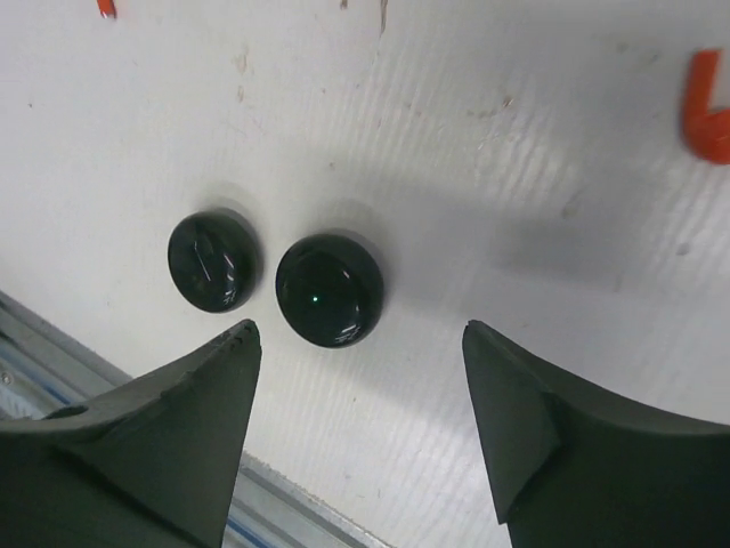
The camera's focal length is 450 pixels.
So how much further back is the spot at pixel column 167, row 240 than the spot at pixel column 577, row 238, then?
8.9cm

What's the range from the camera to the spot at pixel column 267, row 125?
19.3cm

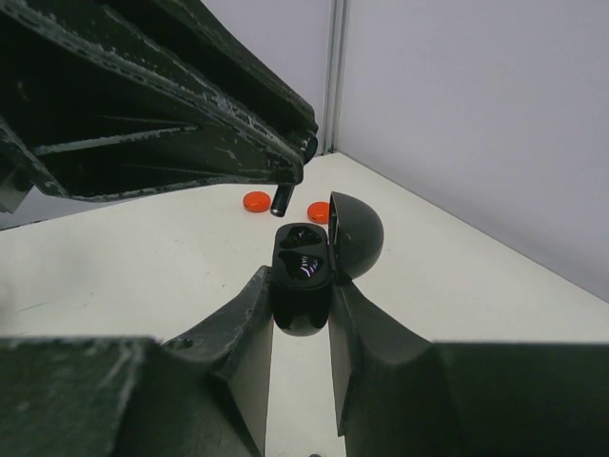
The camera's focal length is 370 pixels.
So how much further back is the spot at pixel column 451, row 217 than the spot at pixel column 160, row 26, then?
55.9cm

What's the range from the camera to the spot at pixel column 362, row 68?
78.6cm

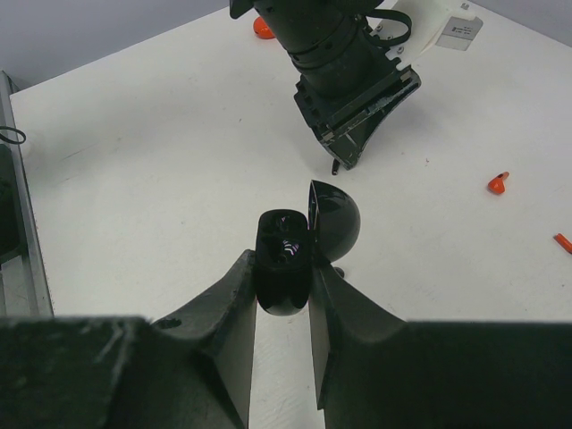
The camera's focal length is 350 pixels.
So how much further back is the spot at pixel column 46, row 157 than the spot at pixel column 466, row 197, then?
10.2cm

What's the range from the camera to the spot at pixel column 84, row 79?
54.9cm

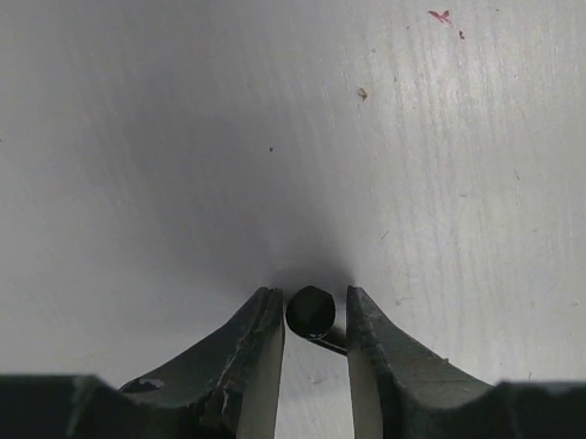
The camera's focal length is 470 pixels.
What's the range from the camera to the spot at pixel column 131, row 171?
13.6cm

